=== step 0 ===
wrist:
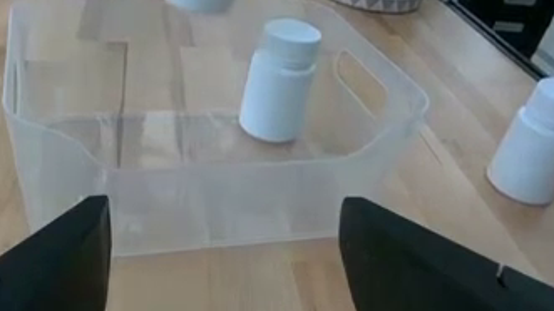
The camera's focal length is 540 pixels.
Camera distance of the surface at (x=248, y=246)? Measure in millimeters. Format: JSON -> {"value_mm": 279}
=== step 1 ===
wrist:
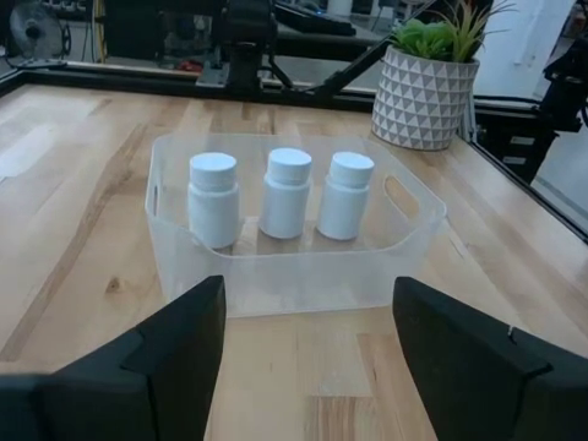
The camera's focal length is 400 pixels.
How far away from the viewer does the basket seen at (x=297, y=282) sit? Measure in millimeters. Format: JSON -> {"value_mm": 255}
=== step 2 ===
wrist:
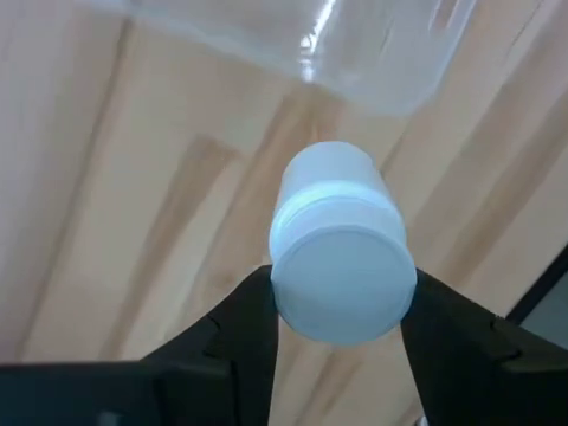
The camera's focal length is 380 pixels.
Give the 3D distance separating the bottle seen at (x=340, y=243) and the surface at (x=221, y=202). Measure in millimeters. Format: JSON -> {"value_mm": 204}
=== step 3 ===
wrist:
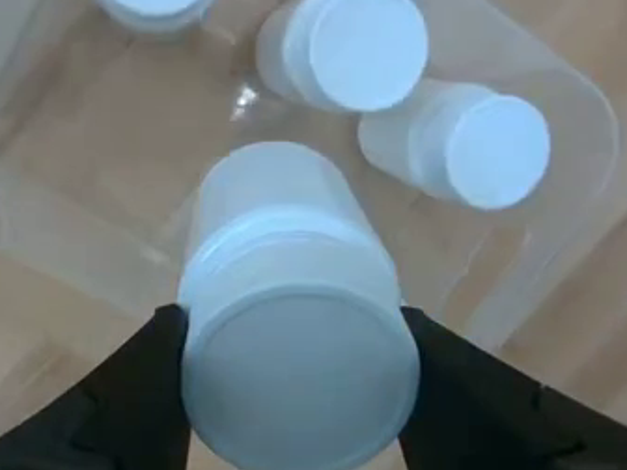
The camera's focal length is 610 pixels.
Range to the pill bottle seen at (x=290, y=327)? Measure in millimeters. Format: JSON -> {"value_mm": 89}
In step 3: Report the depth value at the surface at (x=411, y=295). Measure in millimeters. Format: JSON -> {"value_mm": 294}
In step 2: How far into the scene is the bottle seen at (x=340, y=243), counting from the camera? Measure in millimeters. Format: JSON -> {"value_mm": 91}
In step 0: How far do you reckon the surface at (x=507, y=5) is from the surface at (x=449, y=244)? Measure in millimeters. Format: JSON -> {"value_mm": 797}
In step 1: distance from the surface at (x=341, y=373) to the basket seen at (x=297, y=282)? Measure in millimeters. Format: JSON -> {"value_mm": 61}
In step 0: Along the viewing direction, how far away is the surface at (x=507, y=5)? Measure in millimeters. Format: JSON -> {"value_mm": 799}
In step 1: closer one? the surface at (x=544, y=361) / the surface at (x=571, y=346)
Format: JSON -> {"value": "surface at (x=544, y=361)"}
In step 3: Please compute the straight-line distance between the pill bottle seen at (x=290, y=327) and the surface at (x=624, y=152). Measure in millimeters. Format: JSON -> {"value_mm": 265}
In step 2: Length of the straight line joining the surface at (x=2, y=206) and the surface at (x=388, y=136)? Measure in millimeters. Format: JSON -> {"value_mm": 277}
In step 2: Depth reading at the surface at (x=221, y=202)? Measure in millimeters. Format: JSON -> {"value_mm": 286}
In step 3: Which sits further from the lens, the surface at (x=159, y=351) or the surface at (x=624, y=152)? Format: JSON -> {"value": "surface at (x=624, y=152)"}
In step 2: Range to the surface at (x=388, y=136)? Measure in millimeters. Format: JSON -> {"value_mm": 273}
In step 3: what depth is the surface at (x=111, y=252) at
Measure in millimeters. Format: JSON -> {"value_mm": 251}
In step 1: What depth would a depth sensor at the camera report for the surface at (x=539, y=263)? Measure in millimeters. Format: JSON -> {"value_mm": 371}
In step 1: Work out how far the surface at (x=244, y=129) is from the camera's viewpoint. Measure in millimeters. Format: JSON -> {"value_mm": 567}
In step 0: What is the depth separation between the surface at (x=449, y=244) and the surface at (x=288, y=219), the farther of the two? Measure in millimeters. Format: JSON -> {"value_mm": 193}
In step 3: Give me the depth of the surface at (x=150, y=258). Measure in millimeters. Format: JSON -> {"value_mm": 256}
